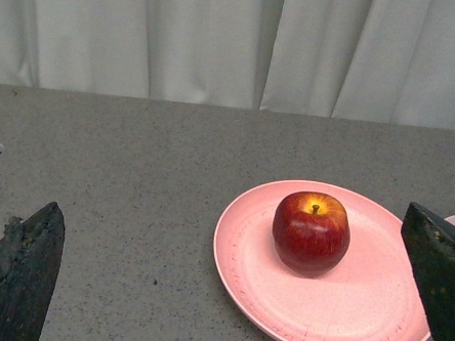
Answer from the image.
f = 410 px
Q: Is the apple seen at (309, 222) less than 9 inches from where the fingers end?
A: No
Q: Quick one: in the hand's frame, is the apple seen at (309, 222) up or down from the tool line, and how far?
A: Down 7.8 inches
